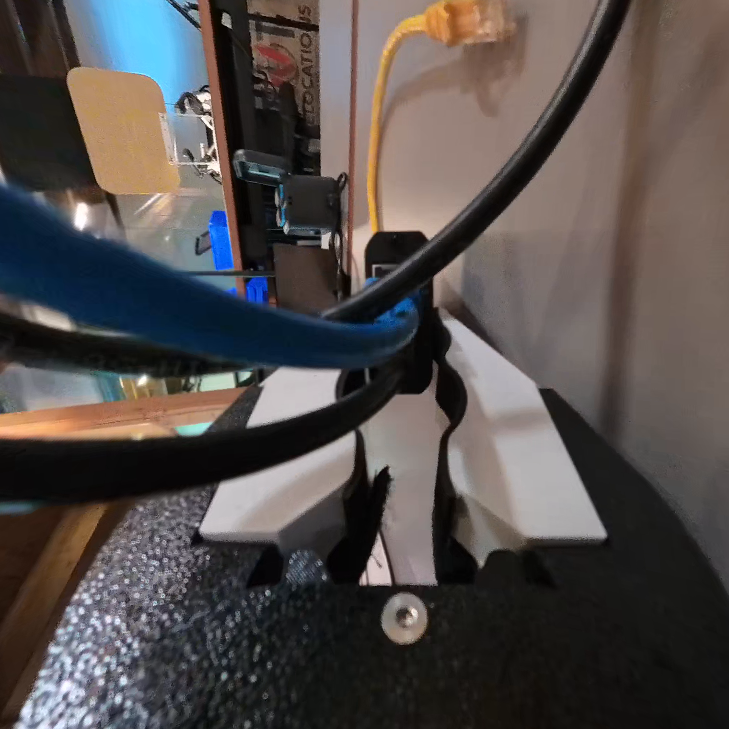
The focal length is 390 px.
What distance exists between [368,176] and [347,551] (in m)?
0.22

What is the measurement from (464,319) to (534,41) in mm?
86

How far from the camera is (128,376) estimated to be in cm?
6.5

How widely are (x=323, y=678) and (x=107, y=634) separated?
0.03m

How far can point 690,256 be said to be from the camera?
2.48 inches

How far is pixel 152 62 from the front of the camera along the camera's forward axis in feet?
9.51

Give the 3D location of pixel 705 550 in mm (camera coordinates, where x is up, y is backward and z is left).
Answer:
(-34, -67, -63)

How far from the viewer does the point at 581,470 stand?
0.230 feet

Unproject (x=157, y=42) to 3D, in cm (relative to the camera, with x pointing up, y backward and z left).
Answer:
(232.3, -284.6, 145.8)

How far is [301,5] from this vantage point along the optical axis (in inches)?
116.87

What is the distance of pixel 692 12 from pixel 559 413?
76mm

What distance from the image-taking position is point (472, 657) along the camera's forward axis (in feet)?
0.15

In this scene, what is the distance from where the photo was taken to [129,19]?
9.050 feet

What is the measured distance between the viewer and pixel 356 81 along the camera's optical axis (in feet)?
0.87

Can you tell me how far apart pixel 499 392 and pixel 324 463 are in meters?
0.04

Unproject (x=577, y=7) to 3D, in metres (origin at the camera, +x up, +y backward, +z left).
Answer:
(0.082, -0.080, -0.049)

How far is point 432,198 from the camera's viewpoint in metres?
0.17

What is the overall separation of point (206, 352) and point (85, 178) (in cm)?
161.3
